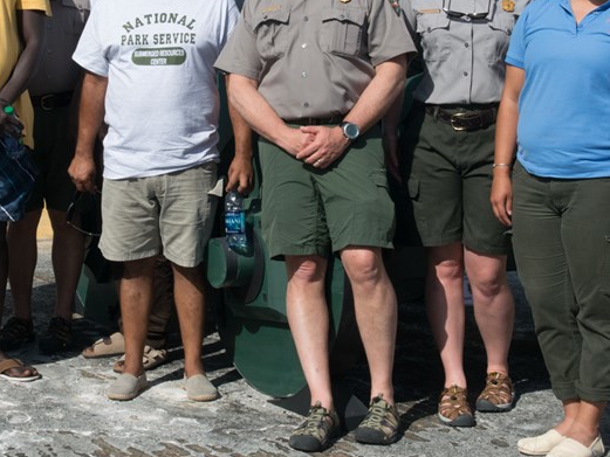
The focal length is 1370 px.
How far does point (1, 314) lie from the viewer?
549 cm

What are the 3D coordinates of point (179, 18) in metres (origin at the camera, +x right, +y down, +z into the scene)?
(-0.45, -0.77, 4.96)

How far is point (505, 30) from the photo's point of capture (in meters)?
4.84

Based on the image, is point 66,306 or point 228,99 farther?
point 66,306

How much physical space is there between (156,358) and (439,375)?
3.75 ft

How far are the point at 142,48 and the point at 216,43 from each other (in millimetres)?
273

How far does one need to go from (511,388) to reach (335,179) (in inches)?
44.3

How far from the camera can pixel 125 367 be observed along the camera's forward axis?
5227 mm

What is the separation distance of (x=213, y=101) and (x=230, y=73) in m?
0.31

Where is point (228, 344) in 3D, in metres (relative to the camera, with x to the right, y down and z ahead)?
(-0.29, 0.44, 5.30)

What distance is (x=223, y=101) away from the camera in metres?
5.78

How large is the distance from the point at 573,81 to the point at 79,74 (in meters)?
2.19

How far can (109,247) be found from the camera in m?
5.10

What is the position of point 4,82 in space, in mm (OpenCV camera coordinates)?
(-1156, -561, 5171)

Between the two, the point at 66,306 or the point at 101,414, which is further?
the point at 66,306

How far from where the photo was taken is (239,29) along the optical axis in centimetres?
479

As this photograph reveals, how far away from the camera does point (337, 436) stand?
4.77 m

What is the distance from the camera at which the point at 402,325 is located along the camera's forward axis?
261 inches

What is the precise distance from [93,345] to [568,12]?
98.0 inches

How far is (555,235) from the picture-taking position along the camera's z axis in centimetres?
463

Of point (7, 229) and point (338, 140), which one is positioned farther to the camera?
point (7, 229)
